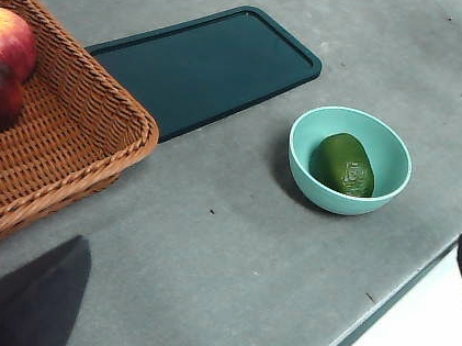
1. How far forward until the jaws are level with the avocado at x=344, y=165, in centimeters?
around 32.7 cm
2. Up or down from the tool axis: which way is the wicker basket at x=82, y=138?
down
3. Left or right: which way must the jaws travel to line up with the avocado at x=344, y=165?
right
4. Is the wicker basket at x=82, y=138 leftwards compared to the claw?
yes
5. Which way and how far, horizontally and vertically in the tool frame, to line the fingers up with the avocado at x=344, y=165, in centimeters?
right: 6.4 cm / down: 13.0 cm
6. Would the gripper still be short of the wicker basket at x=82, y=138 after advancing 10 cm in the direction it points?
yes
